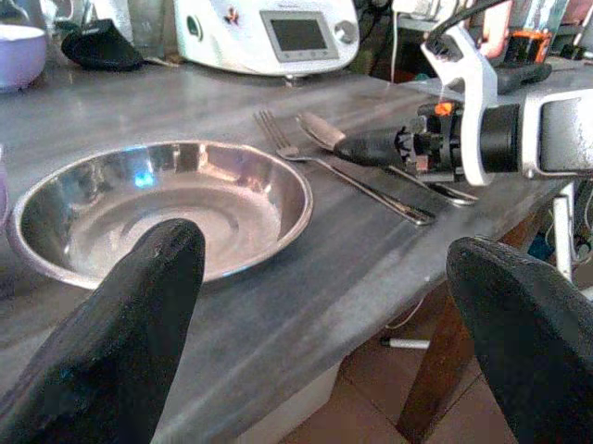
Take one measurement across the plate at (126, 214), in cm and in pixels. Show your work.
Real size: about 15.9 cm
Edges: (10, 223), (312, 202)
Size in the image = sqrt((312 - 10)^2 + (223 - 202)^2) = 303 px
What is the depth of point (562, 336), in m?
0.060
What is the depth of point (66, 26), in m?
0.572
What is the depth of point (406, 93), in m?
0.612
